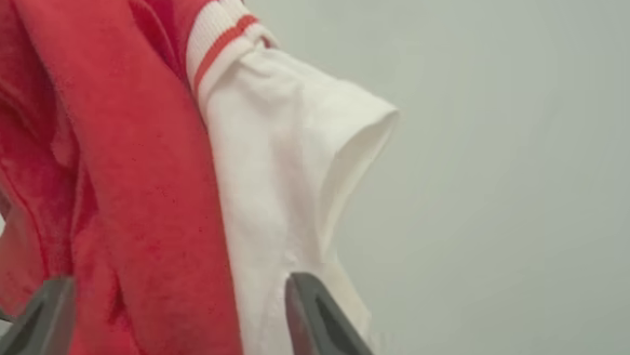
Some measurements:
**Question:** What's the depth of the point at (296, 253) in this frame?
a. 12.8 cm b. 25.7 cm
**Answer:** a. 12.8 cm

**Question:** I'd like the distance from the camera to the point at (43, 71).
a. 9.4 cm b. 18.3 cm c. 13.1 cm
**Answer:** c. 13.1 cm

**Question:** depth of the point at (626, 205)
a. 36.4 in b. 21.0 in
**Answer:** b. 21.0 in

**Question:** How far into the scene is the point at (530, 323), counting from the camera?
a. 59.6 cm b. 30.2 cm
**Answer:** a. 59.6 cm

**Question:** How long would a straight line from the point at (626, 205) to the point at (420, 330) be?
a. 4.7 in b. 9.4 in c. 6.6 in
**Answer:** b. 9.4 in

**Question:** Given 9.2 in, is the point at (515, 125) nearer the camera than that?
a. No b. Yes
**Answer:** a. No

